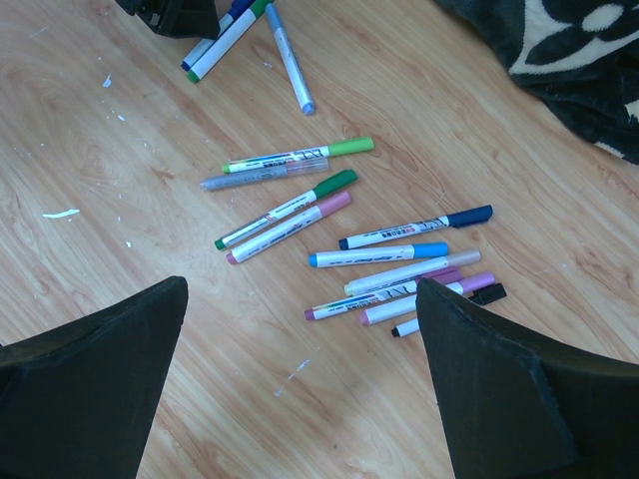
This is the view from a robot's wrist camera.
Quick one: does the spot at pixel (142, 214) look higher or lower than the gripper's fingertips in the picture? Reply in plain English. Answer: In the picture, the spot at pixel (142, 214) appears higher than the gripper's fingertips.
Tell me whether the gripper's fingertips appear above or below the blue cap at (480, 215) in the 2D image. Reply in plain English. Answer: The gripper's fingertips appear below the blue cap at (480, 215) in the 2D image.
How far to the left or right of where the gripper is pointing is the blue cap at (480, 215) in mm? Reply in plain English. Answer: Maybe 153 millimeters to the right.
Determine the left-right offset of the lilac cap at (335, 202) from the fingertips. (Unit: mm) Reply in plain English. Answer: Roughly 24 millimeters to the right for the lilac cap at (335, 202).
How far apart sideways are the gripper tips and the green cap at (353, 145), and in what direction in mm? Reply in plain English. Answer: About 41 millimeters to the right, I think.
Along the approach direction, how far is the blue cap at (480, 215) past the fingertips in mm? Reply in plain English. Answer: Estimated 158 millimeters.
